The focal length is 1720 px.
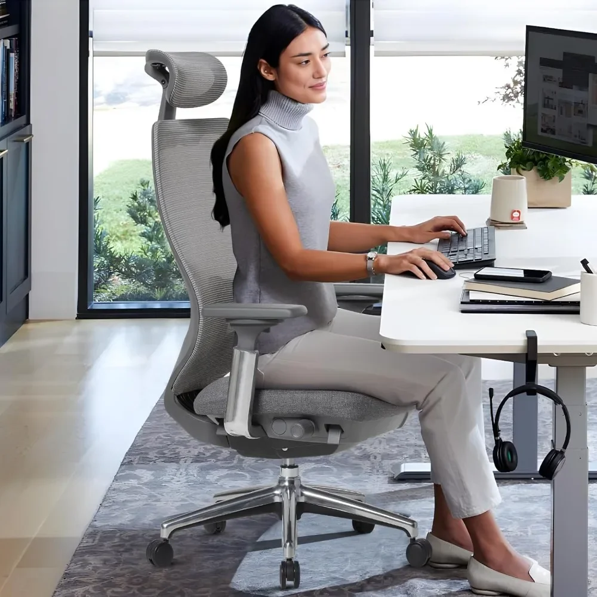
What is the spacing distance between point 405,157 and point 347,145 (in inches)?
11.8

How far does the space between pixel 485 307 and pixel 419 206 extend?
225 centimetres

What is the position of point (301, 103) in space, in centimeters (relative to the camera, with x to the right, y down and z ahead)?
(1, -44, 392)

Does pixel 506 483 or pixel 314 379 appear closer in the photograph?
pixel 314 379

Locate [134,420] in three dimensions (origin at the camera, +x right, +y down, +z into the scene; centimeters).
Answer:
(-57, 43, 602)

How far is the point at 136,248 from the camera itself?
8.79m

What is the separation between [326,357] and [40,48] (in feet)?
16.2

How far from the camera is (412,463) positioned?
202 inches

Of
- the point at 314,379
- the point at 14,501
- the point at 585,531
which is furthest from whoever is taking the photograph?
the point at 14,501

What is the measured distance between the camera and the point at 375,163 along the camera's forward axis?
340 inches

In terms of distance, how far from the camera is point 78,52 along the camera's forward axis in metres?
8.25

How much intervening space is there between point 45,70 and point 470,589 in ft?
16.4

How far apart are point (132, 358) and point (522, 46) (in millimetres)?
2513

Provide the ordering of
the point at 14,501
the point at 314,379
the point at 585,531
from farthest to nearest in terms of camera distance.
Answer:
the point at 14,501 > the point at 314,379 > the point at 585,531

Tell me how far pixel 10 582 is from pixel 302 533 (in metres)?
0.79

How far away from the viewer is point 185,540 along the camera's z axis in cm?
436

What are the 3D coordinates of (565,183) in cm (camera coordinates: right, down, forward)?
(80, -35, 520)

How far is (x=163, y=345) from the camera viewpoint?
7.71 metres

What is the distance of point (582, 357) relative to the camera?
2925mm

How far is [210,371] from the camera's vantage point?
13.1ft

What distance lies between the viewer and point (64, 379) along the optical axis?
6.82 metres

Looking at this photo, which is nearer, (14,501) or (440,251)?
(440,251)

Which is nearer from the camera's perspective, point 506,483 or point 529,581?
point 529,581
